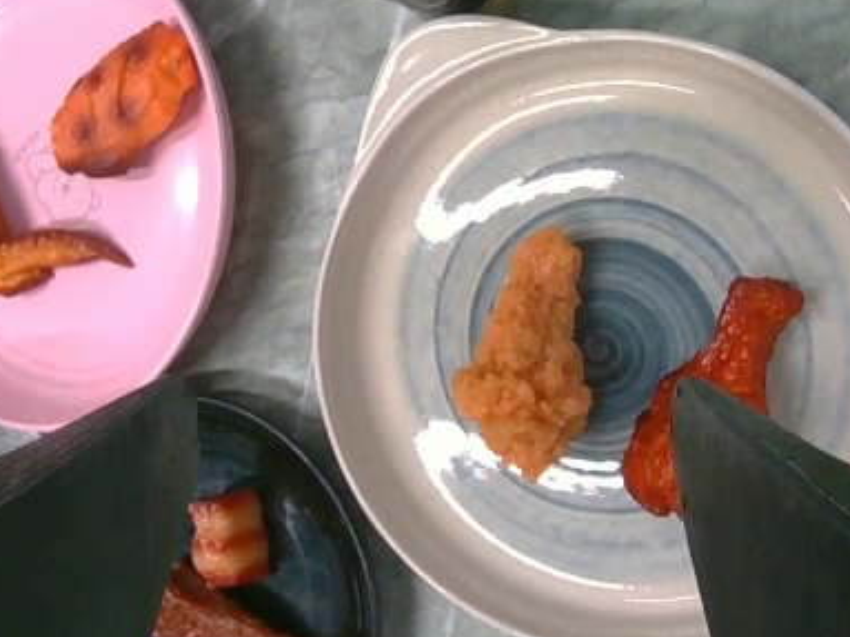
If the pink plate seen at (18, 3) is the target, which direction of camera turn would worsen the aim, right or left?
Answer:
right
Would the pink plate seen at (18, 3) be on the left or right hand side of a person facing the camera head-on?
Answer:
right
